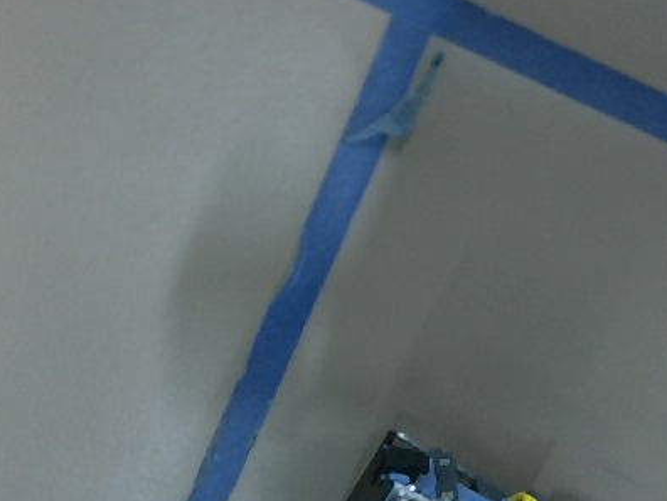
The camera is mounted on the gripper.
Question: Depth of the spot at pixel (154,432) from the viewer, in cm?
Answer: about 20.0 cm

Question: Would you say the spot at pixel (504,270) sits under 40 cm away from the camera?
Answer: yes

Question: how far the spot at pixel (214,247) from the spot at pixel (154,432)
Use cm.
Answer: about 5.0 cm

